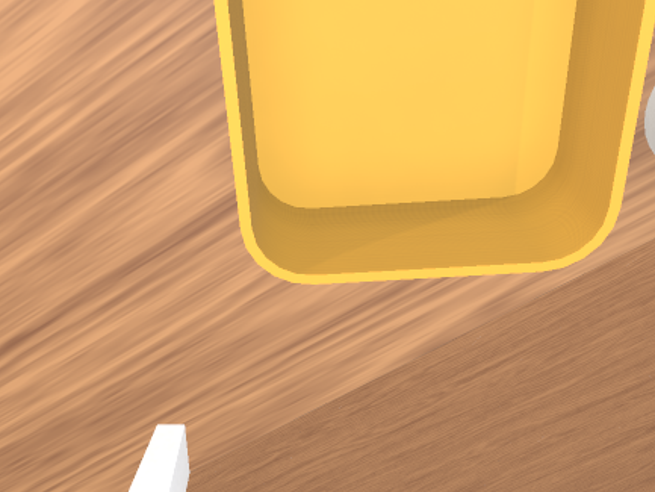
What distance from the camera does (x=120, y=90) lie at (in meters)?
0.422

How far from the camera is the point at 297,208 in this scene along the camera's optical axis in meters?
0.461

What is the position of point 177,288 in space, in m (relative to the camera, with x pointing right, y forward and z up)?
(-0.106, 0.493, -0.030)

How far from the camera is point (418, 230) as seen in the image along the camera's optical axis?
1.410 ft

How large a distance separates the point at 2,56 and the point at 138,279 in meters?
0.167

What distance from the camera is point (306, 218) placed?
0.449m

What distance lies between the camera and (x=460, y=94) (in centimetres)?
43.0

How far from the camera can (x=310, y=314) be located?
1.666ft

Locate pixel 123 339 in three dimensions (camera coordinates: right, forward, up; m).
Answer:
(-0.150, 0.512, -0.069)

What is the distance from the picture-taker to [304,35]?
40.8 cm

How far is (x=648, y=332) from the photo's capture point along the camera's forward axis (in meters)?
1.517
